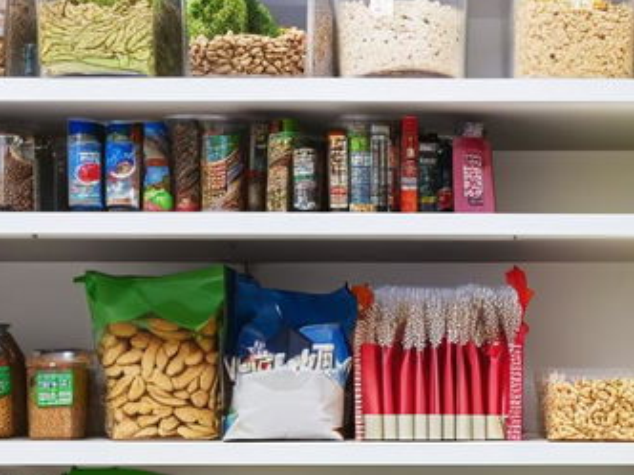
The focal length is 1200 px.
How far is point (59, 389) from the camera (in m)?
2.05
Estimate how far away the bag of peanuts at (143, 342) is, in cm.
204.9
